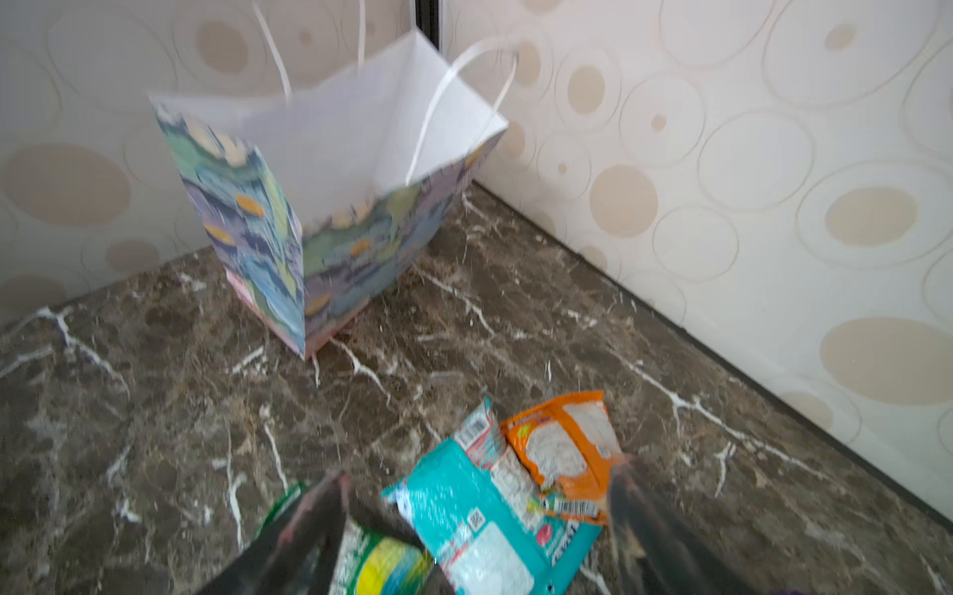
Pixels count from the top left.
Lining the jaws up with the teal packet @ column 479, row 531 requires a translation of 0 cm right and 21 cm down.
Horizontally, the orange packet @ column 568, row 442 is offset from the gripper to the right.
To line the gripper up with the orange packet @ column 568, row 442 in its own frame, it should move 9 cm right and 17 cm down.
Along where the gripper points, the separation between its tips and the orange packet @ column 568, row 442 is 16 cm.
